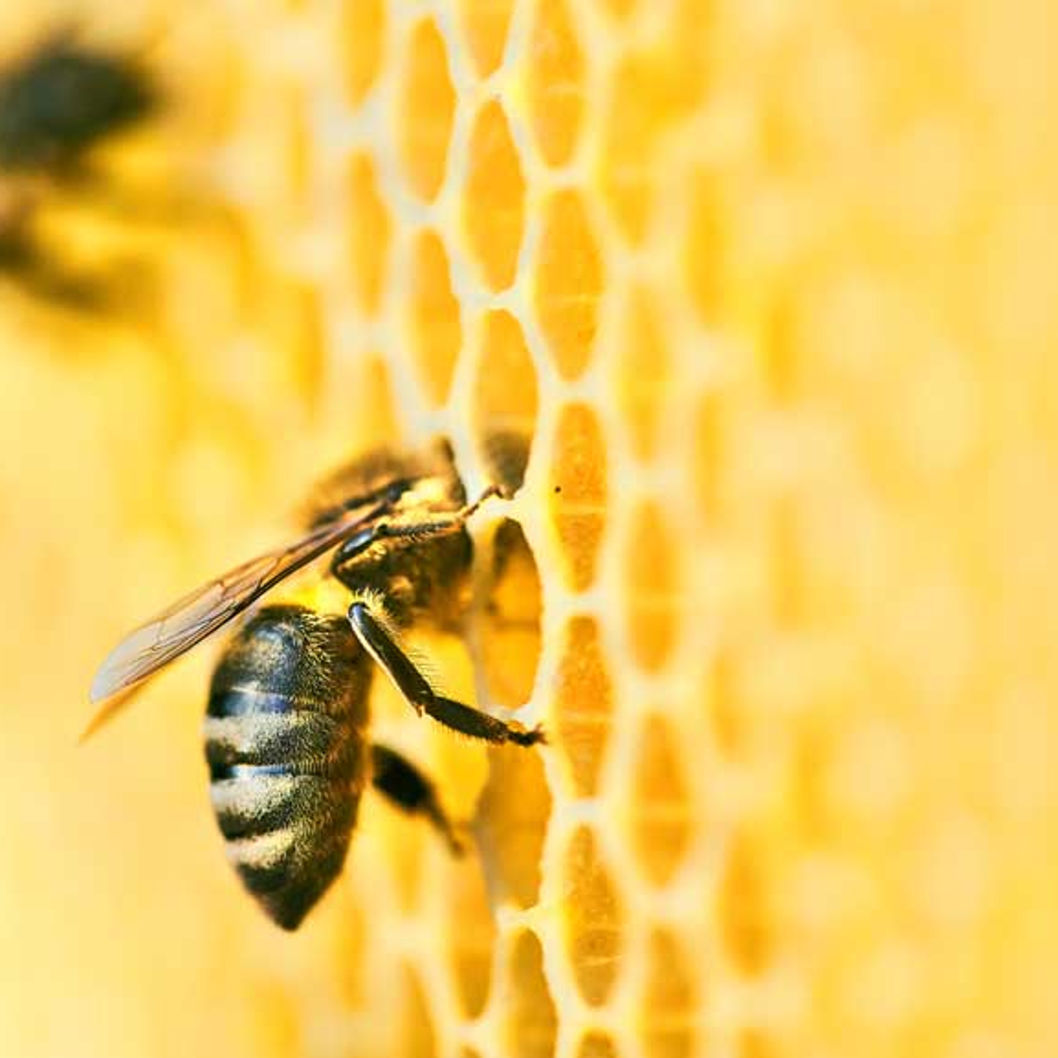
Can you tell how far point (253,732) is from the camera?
That's 2.6 in.

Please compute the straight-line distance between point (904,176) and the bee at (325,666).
Estimated: 1.4 in.

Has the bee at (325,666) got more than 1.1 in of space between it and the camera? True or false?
true

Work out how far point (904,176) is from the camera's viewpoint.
It's 3.6 in away.

